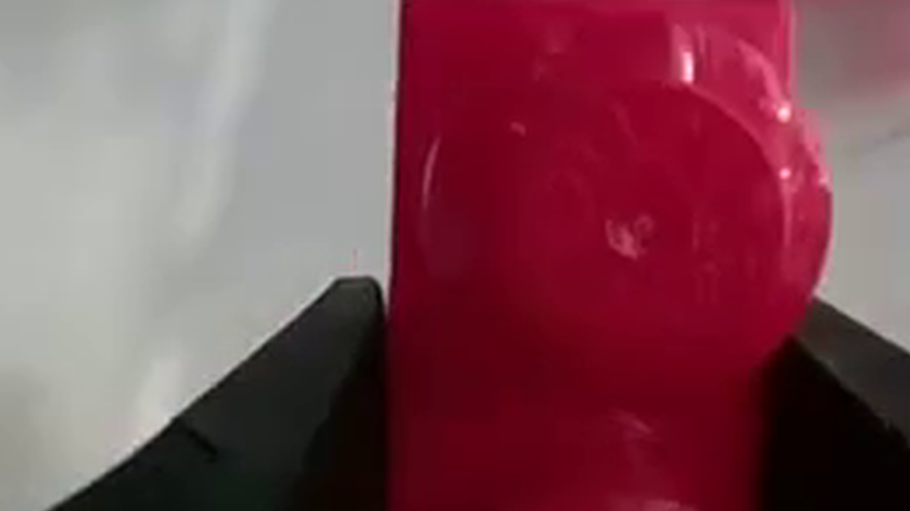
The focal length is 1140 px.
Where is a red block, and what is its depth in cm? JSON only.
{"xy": [607, 169], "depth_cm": 8.2}
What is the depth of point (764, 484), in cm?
9.1
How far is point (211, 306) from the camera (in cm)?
25.0
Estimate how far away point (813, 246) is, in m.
0.085
